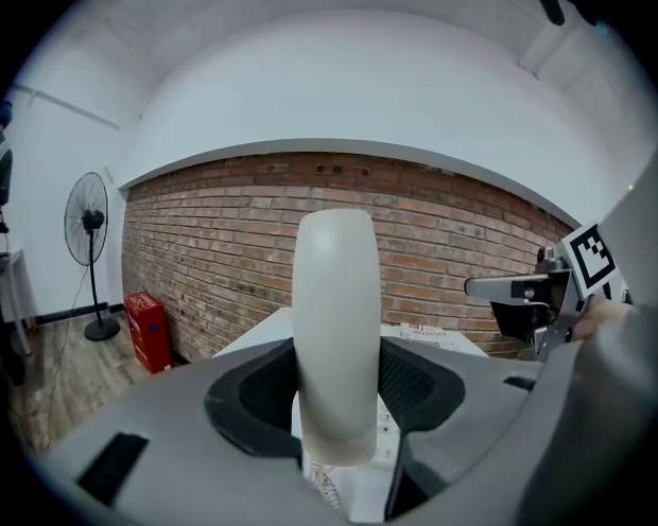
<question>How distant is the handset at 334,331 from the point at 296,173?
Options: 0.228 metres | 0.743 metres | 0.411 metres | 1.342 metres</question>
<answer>0.743 metres</answer>
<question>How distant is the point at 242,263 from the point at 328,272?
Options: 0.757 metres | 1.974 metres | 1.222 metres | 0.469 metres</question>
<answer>0.757 metres</answer>
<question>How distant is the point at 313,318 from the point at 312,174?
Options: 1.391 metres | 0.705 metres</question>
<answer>0.705 metres</answer>
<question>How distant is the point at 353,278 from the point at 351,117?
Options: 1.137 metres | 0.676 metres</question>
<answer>0.676 metres</answer>
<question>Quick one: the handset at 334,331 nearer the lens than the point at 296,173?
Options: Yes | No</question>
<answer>Yes</answer>
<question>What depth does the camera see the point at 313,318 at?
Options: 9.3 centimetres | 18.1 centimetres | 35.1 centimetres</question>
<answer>9.3 centimetres</answer>
